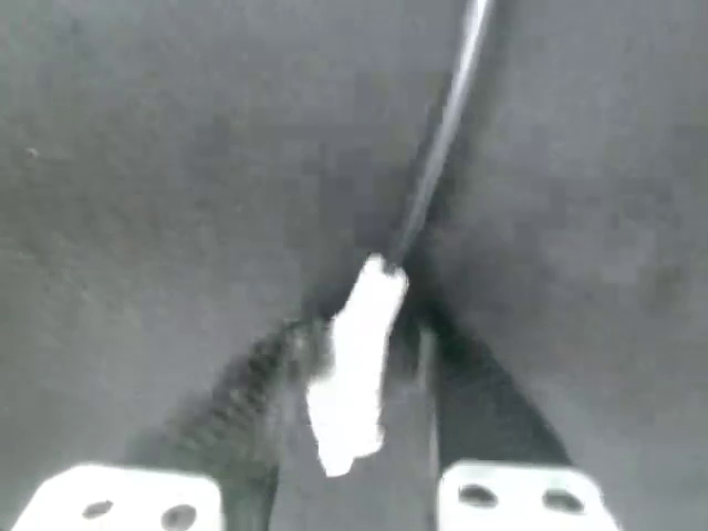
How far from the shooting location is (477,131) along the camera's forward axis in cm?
8.5

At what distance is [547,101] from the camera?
8.1cm

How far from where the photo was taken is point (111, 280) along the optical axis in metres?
0.111

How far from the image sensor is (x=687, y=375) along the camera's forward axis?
11.6 centimetres

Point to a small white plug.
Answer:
(354, 382)

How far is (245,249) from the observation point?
103 millimetres

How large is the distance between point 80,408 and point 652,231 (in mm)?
146

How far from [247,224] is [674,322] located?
9.1 centimetres

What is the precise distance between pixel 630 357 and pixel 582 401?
0.67 inches

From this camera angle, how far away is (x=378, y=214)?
0.096m

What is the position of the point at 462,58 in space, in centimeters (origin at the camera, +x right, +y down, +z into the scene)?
(1.8, -3.1, 7.8)

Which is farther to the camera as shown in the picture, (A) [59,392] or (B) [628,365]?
(A) [59,392]

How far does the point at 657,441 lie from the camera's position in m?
0.131

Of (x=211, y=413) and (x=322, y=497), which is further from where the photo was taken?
(x=322, y=497)

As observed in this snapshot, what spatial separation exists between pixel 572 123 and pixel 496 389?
0.049 metres

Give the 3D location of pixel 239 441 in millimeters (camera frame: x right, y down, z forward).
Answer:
(-19, 31, 86)

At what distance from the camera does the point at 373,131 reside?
3.40 inches

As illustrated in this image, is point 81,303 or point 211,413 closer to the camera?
point 211,413
